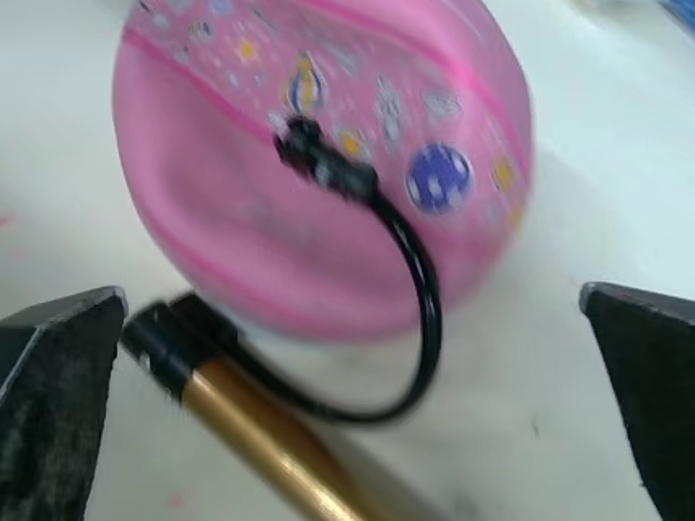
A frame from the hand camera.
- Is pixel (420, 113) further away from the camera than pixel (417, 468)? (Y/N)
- N
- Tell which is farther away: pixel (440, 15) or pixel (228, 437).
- pixel (228, 437)
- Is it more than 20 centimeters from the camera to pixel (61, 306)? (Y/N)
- N
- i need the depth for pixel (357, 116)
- 25.0 centimeters
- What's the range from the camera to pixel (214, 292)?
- 25.1 centimeters
